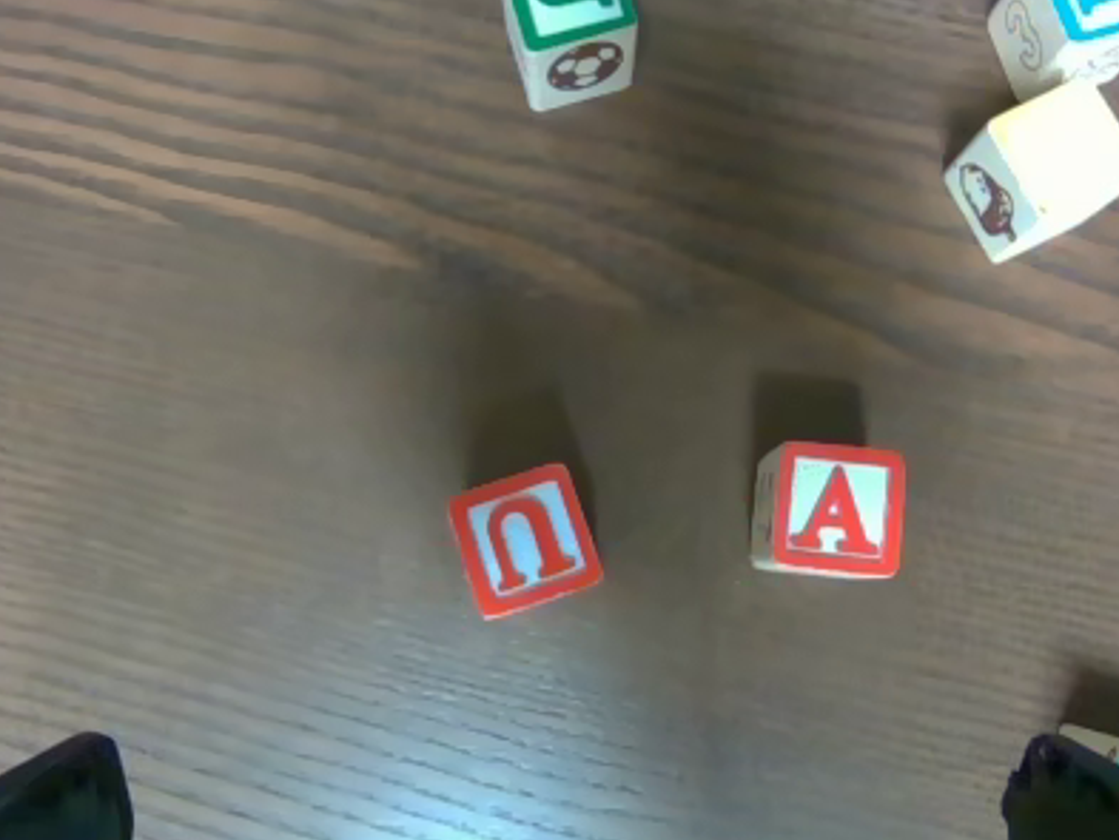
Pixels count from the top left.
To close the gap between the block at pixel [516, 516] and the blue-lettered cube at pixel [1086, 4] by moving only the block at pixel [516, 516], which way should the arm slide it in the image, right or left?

right

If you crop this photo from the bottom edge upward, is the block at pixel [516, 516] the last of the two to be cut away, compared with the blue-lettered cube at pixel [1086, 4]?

no

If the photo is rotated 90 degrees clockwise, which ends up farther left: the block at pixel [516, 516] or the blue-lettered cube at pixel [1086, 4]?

the block

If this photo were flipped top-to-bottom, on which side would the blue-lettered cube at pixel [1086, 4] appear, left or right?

right

